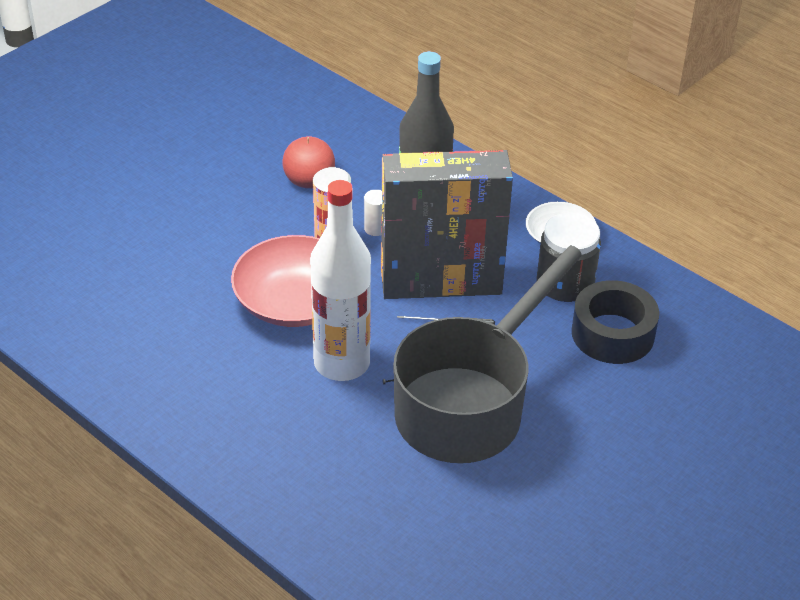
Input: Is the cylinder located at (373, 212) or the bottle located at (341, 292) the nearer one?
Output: bottle
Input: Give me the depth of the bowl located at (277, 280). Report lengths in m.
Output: 2.11
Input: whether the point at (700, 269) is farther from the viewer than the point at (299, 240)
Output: Yes.
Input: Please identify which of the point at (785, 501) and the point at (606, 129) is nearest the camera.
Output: point at (785, 501)
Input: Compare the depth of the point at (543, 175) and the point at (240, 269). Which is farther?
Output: point at (543, 175)
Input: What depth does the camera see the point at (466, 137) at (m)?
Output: 3.34
